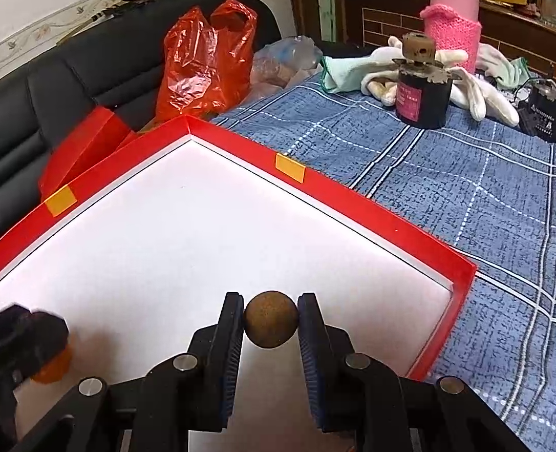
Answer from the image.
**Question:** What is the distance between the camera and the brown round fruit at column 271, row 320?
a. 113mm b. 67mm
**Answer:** a

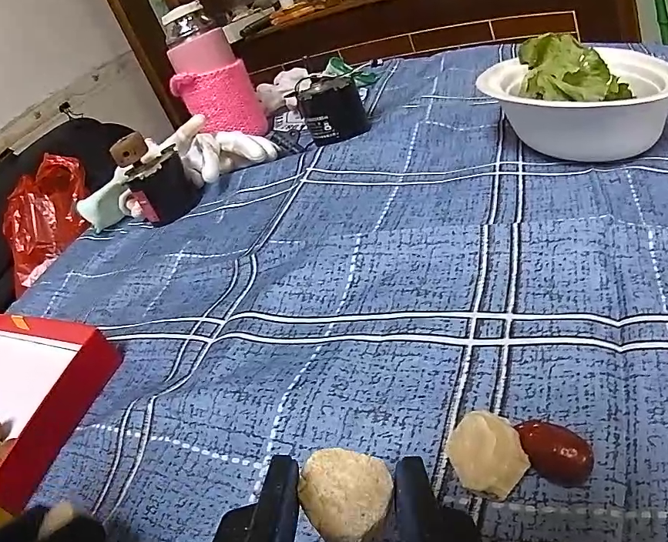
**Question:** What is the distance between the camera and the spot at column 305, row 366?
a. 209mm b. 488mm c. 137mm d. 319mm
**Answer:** a

